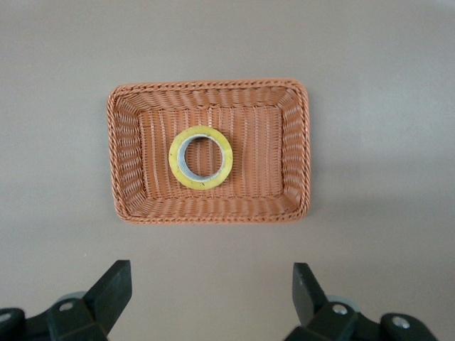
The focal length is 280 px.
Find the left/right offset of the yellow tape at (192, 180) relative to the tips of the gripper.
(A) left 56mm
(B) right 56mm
A
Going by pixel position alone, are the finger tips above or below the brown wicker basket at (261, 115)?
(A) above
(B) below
B
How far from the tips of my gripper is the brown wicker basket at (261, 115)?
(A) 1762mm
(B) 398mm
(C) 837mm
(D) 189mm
B
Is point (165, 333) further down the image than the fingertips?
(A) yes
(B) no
A
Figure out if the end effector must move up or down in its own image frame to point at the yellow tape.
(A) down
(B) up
B
